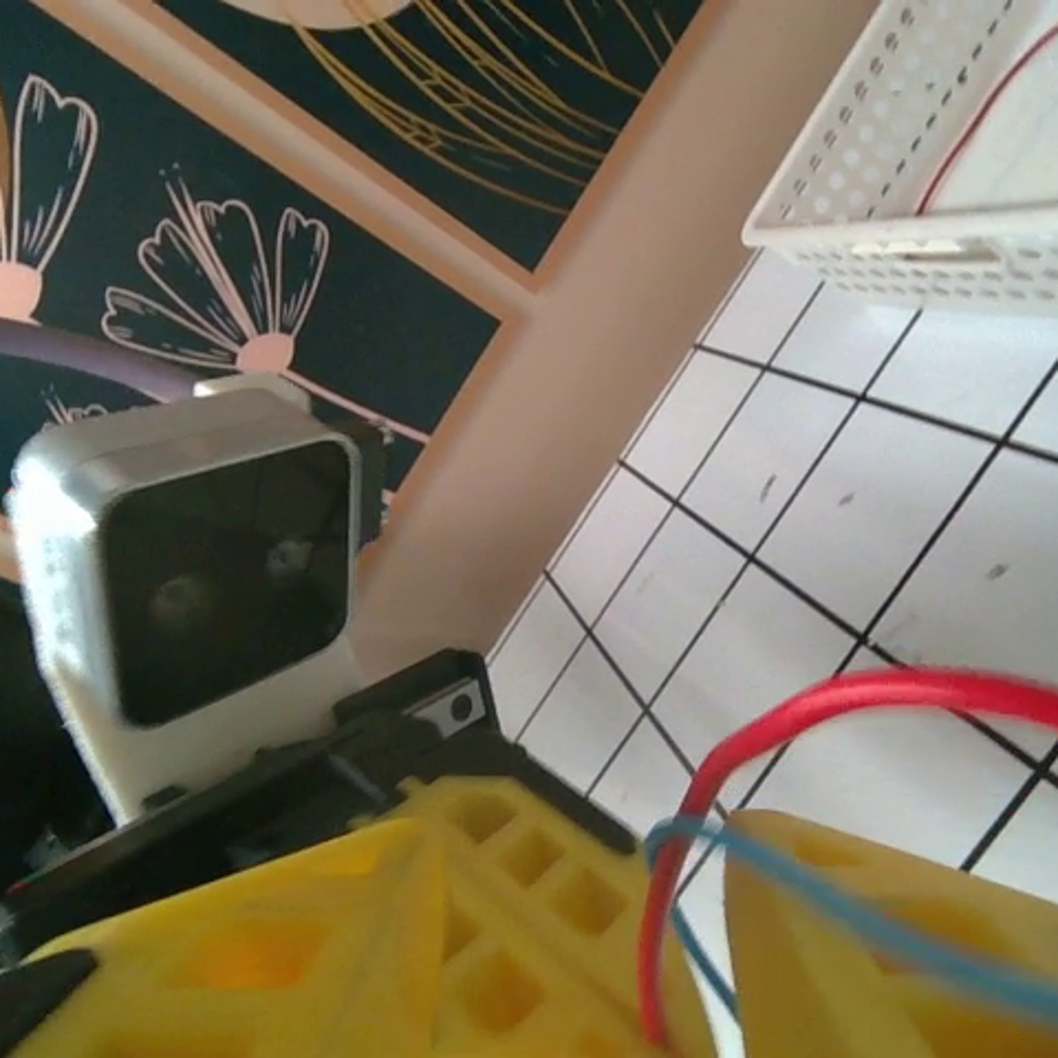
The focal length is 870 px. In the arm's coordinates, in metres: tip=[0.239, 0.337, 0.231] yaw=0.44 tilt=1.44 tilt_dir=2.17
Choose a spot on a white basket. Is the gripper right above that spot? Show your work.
White basket: pixel (1008, 254)
Spot straight below the gripper: right of the image
Offset right in the image: about 0.076 m (measured parallel to the ground, though from here the point appears left of the landing spot)
Offset up in the image: about 0.260 m
Image right, in the arm's axes = (cos(yaw), sin(yaw)) = (cos(0.44), sin(0.44)) = (0.905, 0.426)
Image up, in the arm's axes = (-sin(yaw), cos(yaw)) = (-0.426, 0.905)
Move = offset right * image right + offset up * image up = 0.076 * (0.905, 0.426) + 0.260 * (-0.426, 0.905) = (-0.042, 0.268) m
Goal = tip + move = (0.239, 0.337) + (-0.042, 0.268) = (0.197, 0.605) m
Length of the move = sqrt((-0.042)^2 + 0.268^2) = 0.271 m
Lined up (within 0.02 m)? 0.271 >= 0.02, so no
